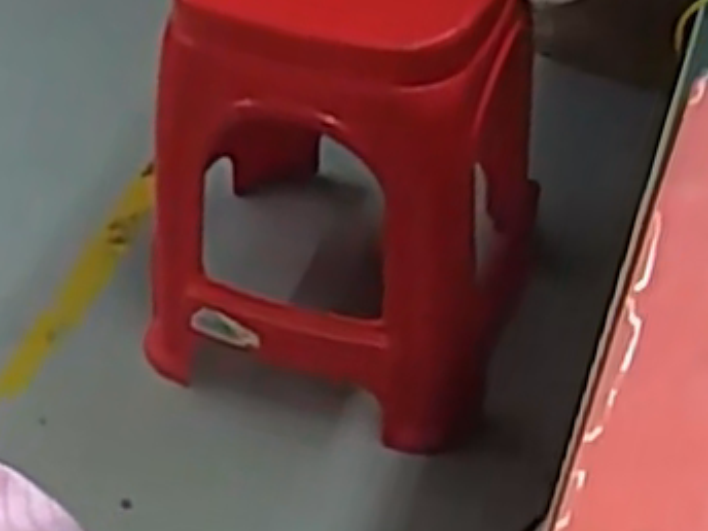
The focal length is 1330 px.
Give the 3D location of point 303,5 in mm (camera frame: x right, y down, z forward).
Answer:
(-43, -218, 1113)

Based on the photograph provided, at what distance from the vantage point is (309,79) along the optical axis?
1.106m

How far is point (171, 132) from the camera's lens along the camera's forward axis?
4.033ft

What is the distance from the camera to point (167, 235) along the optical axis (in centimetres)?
129.7

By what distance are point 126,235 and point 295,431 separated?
13.63 inches

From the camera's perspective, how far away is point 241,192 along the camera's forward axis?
156.5 cm

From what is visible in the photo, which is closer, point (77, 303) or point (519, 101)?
point (519, 101)

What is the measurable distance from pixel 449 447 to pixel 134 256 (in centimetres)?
42.2

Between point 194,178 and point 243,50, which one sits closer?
point 243,50

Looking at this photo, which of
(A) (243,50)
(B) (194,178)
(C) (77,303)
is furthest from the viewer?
(C) (77,303)

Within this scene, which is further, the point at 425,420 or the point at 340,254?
the point at 340,254

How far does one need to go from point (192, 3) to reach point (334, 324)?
0.325 m

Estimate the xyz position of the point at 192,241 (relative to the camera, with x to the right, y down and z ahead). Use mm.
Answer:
(-156, -23, 1269)

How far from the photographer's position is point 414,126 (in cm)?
109.5

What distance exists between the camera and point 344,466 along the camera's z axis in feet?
4.253

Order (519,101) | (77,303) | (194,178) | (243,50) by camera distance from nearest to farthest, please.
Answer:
(243,50) → (194,178) → (519,101) → (77,303)

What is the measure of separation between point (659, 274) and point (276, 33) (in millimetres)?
742

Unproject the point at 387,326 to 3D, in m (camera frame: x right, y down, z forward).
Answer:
(0.030, 0.056, 1.230)

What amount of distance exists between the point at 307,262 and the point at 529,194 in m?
0.276

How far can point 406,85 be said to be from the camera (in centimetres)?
106.6

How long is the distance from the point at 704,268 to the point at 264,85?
0.769 m

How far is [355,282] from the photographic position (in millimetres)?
1569

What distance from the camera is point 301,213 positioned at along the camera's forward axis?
1.597 m
